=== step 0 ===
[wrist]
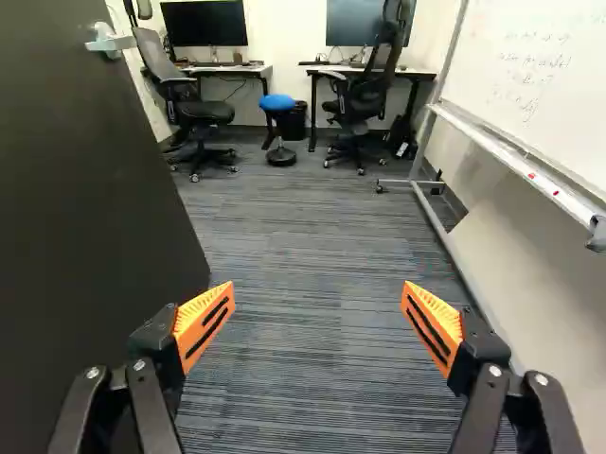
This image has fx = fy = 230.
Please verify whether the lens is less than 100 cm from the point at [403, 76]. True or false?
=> False
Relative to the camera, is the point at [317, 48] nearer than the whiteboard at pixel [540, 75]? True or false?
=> False
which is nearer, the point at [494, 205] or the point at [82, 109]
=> The point at [82, 109]
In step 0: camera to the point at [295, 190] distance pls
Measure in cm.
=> Approx. 192.5 cm
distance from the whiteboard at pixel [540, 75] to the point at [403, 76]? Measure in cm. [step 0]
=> Approx. 174.9 cm
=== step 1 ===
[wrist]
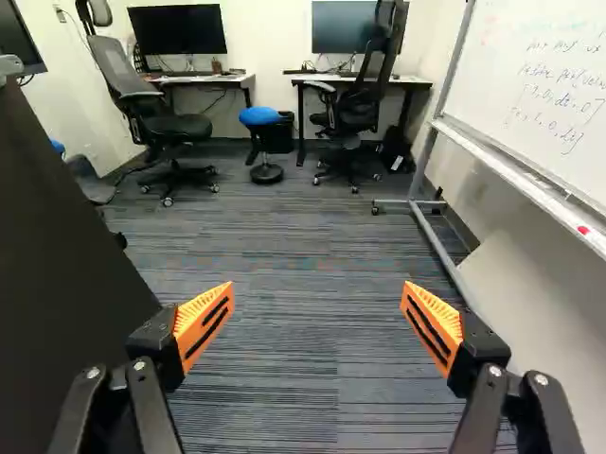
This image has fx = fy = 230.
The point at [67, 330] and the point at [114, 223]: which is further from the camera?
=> The point at [114, 223]
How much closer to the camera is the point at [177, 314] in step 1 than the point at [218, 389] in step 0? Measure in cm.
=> 69.9 cm
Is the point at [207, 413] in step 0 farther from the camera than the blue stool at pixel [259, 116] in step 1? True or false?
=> False
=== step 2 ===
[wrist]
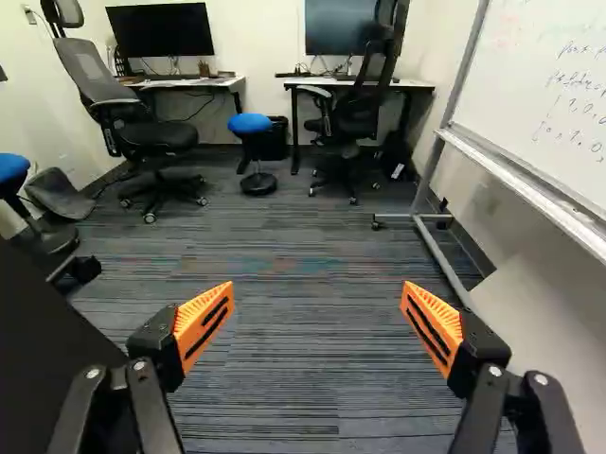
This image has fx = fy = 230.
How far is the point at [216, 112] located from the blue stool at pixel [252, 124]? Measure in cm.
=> Approx. 115.1 cm
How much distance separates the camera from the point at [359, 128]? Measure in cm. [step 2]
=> Approx. 159.5 cm
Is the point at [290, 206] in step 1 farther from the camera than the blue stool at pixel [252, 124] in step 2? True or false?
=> True
